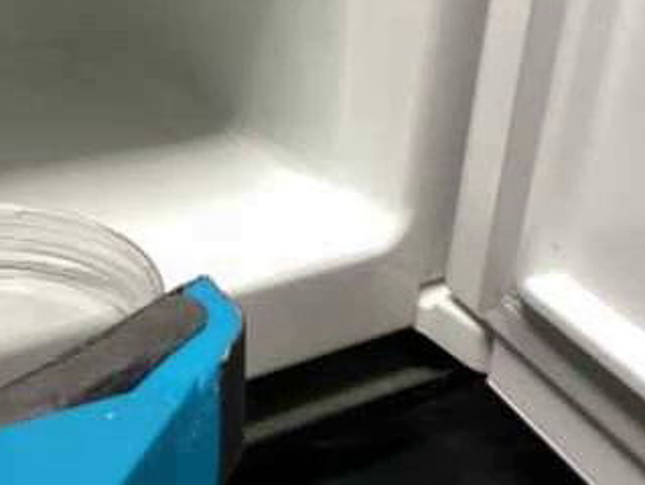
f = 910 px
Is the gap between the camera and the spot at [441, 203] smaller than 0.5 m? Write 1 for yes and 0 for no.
1
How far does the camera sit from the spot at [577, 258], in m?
It's about 0.23 m away.
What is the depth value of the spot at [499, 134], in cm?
That's 25 cm.
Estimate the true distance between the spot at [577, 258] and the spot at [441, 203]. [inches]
Somewhere around 2 in.
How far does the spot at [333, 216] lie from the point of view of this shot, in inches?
About 11 in from the camera.
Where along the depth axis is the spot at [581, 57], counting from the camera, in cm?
Roughly 22 cm from the viewpoint.
